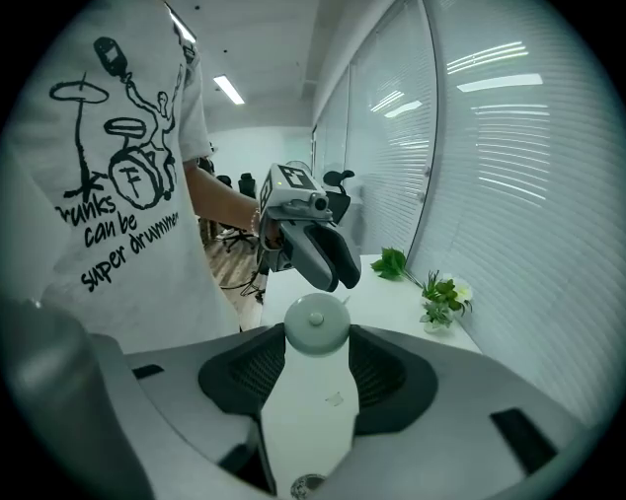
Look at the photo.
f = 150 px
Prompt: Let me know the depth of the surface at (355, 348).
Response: Approx. 85 millimetres

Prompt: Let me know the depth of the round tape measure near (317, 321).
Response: Approx. 96 millimetres

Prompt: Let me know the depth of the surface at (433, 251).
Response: Approx. 504 millimetres

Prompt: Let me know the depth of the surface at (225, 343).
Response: Approx. 63 millimetres

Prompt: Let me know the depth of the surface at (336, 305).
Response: Approx. 102 millimetres

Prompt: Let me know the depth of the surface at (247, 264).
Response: Approx. 2054 millimetres

